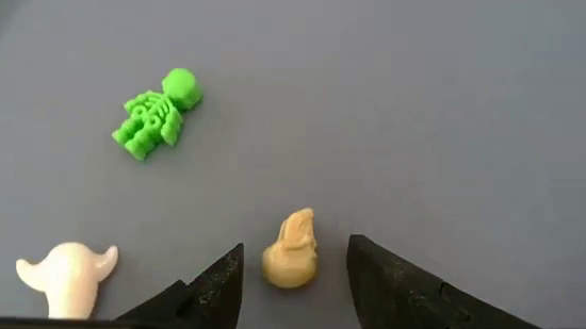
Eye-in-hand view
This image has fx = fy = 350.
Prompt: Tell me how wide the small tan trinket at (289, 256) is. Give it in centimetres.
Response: 1.5 centimetres.

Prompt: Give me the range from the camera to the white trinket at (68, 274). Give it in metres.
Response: 0.100 metres.

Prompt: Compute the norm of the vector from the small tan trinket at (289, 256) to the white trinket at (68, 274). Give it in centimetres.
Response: 6.4 centimetres.

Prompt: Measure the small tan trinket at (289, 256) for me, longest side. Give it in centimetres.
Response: 2.2 centimetres.

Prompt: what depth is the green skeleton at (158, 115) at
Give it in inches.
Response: 4.6 inches.

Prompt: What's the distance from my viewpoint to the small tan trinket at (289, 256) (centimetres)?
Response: 9.8 centimetres.

